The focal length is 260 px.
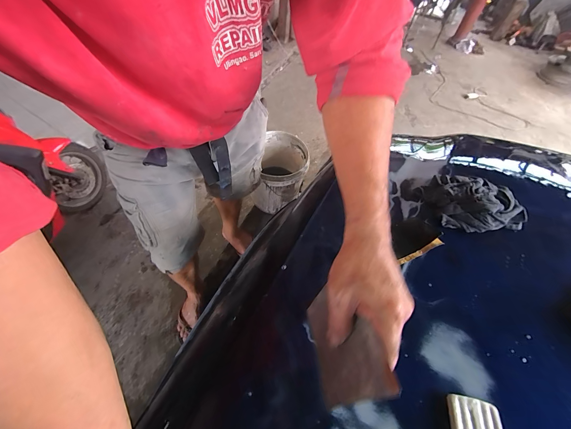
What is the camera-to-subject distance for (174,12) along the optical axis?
0.18 meters

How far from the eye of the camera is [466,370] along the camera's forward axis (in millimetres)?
323

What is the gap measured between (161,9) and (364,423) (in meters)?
0.42

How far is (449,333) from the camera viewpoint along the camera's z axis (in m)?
0.35

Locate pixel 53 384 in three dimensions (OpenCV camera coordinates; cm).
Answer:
(-15.5, 11.3, 17.1)

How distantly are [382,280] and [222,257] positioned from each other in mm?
1090

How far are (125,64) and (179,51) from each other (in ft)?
0.15

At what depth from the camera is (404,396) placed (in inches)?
11.92

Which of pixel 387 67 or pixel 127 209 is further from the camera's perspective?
pixel 127 209

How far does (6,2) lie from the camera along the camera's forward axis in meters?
0.14

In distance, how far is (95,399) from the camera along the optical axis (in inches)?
7.73

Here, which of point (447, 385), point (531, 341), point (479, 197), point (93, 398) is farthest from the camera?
point (479, 197)

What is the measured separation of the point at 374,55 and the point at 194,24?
179mm

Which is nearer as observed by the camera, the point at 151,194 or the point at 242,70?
the point at 242,70

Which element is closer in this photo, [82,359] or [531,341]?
[82,359]

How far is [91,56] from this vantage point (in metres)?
0.19

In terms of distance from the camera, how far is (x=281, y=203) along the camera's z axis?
4.293ft

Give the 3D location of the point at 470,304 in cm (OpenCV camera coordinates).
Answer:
(27.5, 13.3, 38.0)

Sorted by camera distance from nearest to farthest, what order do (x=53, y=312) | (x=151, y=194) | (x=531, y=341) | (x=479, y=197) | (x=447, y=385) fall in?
(x=53, y=312)
(x=447, y=385)
(x=531, y=341)
(x=479, y=197)
(x=151, y=194)

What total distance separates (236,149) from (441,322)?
0.51m

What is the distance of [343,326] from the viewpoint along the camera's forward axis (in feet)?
0.86

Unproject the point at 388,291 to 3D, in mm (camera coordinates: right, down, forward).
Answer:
(97, 73, 241)

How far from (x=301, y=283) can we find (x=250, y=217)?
3.445 feet
